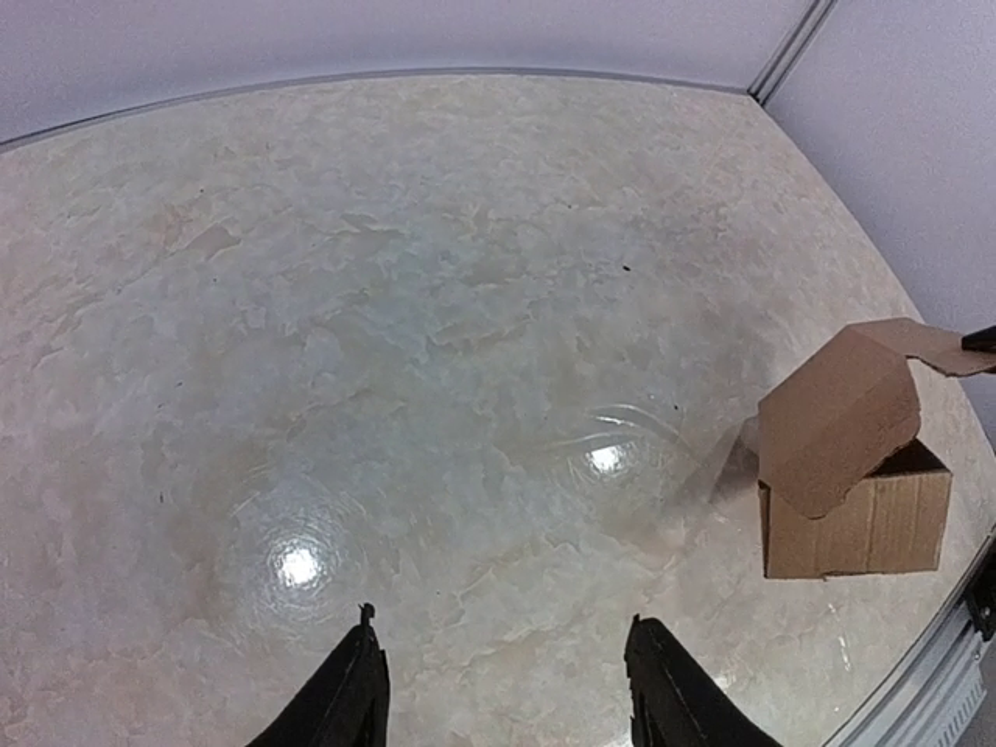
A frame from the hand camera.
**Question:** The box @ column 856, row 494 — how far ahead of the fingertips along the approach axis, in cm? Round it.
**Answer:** 10 centimetres

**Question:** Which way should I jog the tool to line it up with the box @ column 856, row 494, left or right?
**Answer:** right

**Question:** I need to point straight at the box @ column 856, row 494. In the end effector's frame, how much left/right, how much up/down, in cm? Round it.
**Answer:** right: 16 centimetres; down: 5 centimetres

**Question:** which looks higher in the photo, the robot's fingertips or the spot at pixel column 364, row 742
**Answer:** the robot's fingertips

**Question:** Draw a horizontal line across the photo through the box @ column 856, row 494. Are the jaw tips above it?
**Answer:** no

